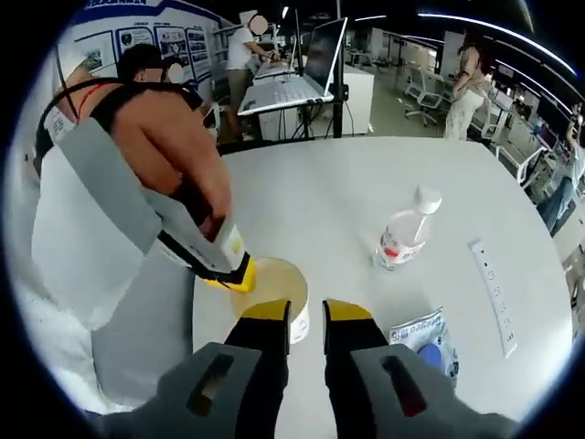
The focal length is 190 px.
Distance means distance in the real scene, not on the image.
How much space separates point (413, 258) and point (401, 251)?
0.405ft

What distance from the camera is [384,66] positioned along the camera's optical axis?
3.698 metres

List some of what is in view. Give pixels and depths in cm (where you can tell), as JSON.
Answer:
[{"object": "water bottle", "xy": [406, 236]}, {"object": "round white bench", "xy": [383, 192], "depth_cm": 42.1}]

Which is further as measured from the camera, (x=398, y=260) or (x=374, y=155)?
(x=374, y=155)

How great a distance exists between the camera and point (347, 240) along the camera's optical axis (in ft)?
1.133

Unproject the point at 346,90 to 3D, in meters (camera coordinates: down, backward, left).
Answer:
(-0.432, -0.569, -0.152)

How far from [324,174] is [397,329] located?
375 mm

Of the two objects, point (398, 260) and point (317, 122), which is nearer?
point (398, 260)

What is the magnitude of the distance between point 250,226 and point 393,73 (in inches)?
213.89

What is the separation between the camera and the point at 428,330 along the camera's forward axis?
21.1 cm

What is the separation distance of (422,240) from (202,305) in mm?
354

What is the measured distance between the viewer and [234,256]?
0.111 m

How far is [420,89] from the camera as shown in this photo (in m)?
2.099

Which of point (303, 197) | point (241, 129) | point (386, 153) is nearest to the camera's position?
point (303, 197)

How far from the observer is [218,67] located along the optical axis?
290.8cm

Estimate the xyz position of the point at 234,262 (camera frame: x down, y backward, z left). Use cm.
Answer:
(3.1, -11.2, 4.3)

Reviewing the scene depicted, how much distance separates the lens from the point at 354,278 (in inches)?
11.75

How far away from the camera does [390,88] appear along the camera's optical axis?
338.5 centimetres
